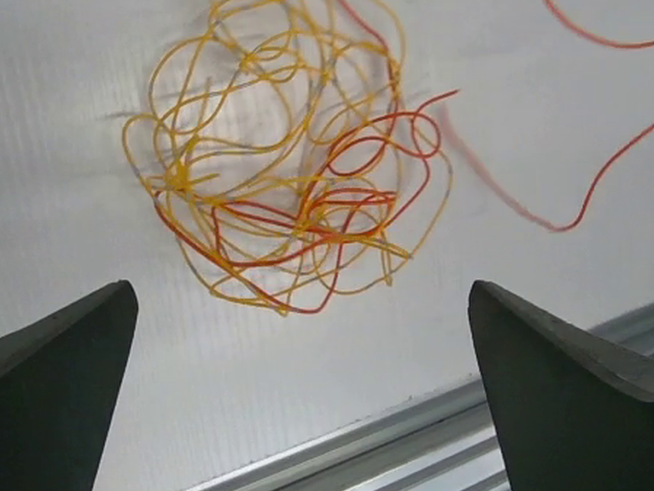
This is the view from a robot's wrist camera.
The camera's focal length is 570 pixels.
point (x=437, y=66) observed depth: 30.5 cm
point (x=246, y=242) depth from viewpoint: 27.8 cm
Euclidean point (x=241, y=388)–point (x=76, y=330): 19.4 cm
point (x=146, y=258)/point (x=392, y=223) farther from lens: point (x=392, y=223)
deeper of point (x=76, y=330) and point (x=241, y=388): point (x=241, y=388)
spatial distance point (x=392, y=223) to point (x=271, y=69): 10.5 cm
